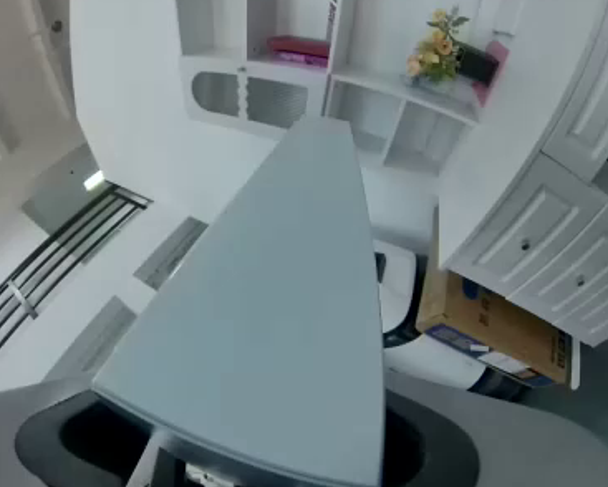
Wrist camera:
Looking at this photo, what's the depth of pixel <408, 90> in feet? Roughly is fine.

3 feet

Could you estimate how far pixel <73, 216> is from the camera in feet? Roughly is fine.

7 feet

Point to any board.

<272, 315>

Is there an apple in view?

no

